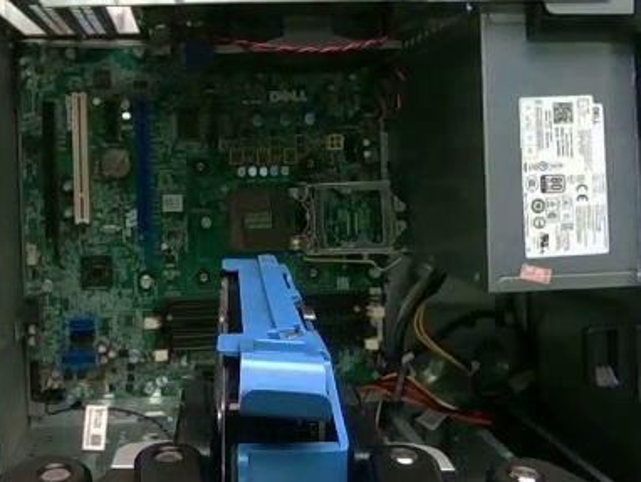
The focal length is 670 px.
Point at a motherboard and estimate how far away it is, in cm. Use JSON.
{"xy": [171, 163], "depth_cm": 44.7}
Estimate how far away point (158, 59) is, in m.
0.445
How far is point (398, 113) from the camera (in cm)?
44.1
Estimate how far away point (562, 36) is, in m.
0.319
